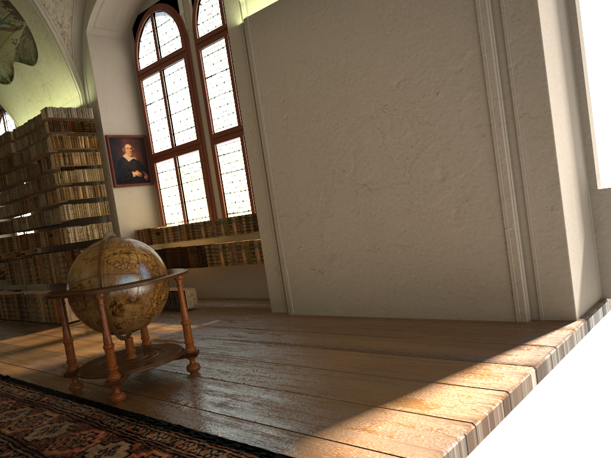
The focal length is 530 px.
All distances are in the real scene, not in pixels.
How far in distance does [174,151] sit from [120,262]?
575cm

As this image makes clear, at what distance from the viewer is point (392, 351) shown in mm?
4758

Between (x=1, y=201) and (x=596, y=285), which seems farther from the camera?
(x=1, y=201)

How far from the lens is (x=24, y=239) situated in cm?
1073

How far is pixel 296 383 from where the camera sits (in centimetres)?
429

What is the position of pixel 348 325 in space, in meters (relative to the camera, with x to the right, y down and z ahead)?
(0.48, 0.98, 6.01)

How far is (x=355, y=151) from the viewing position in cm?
610

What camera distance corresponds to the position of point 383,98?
18.9 feet

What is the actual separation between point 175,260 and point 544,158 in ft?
21.3

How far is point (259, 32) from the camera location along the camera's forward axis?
6827 millimetres

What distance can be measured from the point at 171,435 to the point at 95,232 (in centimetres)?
701

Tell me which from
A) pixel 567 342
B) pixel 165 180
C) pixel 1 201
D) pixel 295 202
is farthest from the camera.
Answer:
pixel 1 201

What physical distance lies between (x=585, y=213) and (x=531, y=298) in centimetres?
107

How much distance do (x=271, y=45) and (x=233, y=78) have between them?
6.60ft

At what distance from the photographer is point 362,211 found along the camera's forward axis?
20.2 feet

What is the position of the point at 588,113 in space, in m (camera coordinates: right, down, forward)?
(2.86, -1.28, 5.36)

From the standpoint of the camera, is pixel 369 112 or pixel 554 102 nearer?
pixel 554 102

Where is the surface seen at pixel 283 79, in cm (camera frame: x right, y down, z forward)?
(-27, -202, 667)

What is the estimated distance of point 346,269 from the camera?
21.1ft

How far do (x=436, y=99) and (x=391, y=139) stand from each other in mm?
650

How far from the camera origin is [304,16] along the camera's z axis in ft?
20.7

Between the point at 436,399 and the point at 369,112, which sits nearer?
the point at 436,399

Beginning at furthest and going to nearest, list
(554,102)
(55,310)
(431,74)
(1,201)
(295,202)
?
1. (1,201)
2. (55,310)
3. (295,202)
4. (431,74)
5. (554,102)
